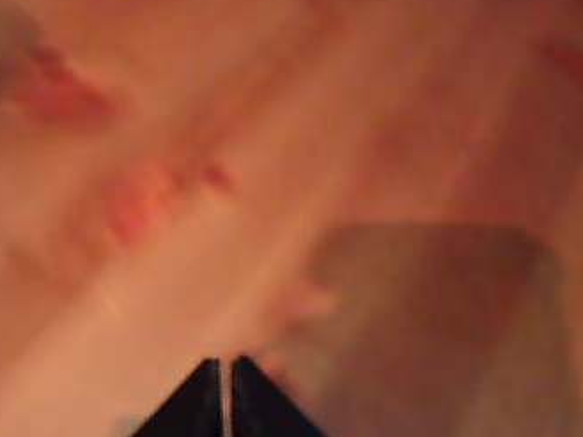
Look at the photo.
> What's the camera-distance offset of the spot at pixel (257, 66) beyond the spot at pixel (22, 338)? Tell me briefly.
About 12.7 centimeters.
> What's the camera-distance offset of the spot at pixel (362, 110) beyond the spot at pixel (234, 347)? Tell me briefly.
About 10.3 centimeters.
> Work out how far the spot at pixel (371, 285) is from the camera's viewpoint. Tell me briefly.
32.9 centimeters from the camera.
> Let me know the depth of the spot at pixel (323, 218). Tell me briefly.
Approximately 34.8 centimeters.
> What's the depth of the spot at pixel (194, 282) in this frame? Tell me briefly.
Maybe 31.3 centimeters.
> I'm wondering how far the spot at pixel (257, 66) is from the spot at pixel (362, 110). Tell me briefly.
Estimated: 5.7 centimeters.
